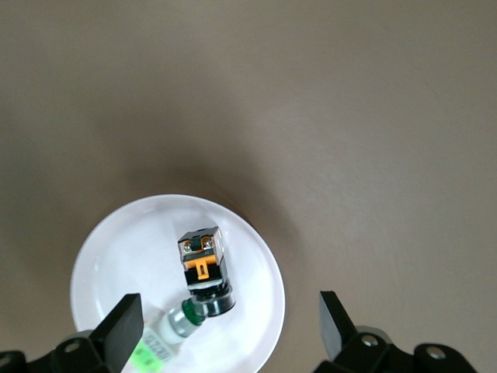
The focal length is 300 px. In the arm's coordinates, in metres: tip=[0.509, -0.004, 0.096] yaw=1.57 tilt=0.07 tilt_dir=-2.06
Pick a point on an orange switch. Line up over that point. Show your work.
Orange switch: at (203, 263)
Where the gripper would land: (243, 248)
Gap right in the image ≈ -0.028 m
Gap up in the image ≈ -0.004 m
Image right, in the arm's axes = (cos(yaw), sin(yaw)) = (cos(1.57), sin(1.57)) = (0.001, 1.000)
Image up, in the arm's axes = (-sin(yaw), cos(yaw)) = (-1.000, 0.001)
Move = gap right * image right + gap up * image up = -0.028 * (0.001, 1.000) + (-0.004) * (-1.000, 0.001) = (0.004, -0.028) m
Goal = tip + move = (0.509, -0.004) + (0.004, -0.028) = (0.513, -0.032) m
Distance to move = sqrt(0.004^2 + (-0.028)^2) = 0.028 m
Already lined up (within 0.02 m)? 0.028 >= 0.02, so no
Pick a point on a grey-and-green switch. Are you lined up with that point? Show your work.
Grey-and-green switch: at (168, 333)
Where the gripper would land: (243, 248)
Gap right in the image ≈ -0.062 m
Gap up in the image ≈ -0.067 m
Image right, in the arm's axes = (cos(yaw), sin(yaw)) = (cos(1.57), sin(1.57)) = (0.001, 1.000)
Image up, in the arm's axes = (-sin(yaw), cos(yaw)) = (-1.000, 0.001)
Move = gap right * image right + gap up * image up = -0.062 * (0.001, 1.000) + (-0.067) * (-1.000, 0.001) = (0.067, -0.062) m
Goal = tip + move = (0.509, -0.004) + (0.067, -0.062) = (0.576, -0.066) m
Distance to move = sqrt(0.067^2 + (-0.062)^2) = 0.091 m
Lined up (within 0.02 m)? 0.091 >= 0.02, so no
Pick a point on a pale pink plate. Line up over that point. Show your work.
Pale pink plate: at (109, 257)
Where the gripper would land: (243, 248)
Gap right in the image ≈ -0.119 m
Gap up in the image ≈ -0.009 m
Image right, in the arm's axes = (cos(yaw), sin(yaw)) = (cos(1.57), sin(1.57)) = (0.001, 1.000)
Image up, in the arm's axes = (-sin(yaw), cos(yaw)) = (-1.000, 0.001)
Move = gap right * image right + gap up * image up = -0.119 * (0.001, 1.000) + (-0.009) * (-1.000, 0.001) = (0.009, -0.119) m
Goal = tip + move = (0.509, -0.004) + (0.009, -0.119) = (0.518, -0.123) m
Distance to move = sqrt(0.009^2 + (-0.119)^2) = 0.119 m
Already lined up (within 0.02 m)? 0.119 >= 0.02, so no
